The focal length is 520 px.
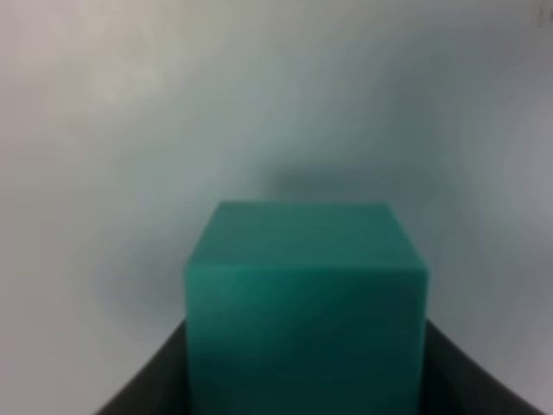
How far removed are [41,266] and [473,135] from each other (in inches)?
5.87

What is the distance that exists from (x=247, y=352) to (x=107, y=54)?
0.102m

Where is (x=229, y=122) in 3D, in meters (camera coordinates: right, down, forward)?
(-0.016, -0.027, 0.168)

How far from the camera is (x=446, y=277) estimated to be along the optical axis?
0.191m

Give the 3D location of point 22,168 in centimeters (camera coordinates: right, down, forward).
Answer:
(-7.9, -1.2, 16.4)

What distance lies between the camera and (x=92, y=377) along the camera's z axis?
91 millimetres

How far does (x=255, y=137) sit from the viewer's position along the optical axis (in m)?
0.170

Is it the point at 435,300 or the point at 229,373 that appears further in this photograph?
the point at 435,300

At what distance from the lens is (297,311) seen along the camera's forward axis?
10.3cm

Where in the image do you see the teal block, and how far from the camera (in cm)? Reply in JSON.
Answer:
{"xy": [307, 298], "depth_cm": 10.3}

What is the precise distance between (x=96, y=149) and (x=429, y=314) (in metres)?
0.130

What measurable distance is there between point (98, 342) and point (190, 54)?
102mm

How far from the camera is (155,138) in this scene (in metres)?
0.166

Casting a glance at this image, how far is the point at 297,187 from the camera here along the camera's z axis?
176mm

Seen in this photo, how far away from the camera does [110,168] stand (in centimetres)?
16.7

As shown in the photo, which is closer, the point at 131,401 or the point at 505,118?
the point at 131,401

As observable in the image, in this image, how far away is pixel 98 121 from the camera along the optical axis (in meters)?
0.163

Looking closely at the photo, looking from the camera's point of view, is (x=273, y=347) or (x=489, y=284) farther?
(x=489, y=284)
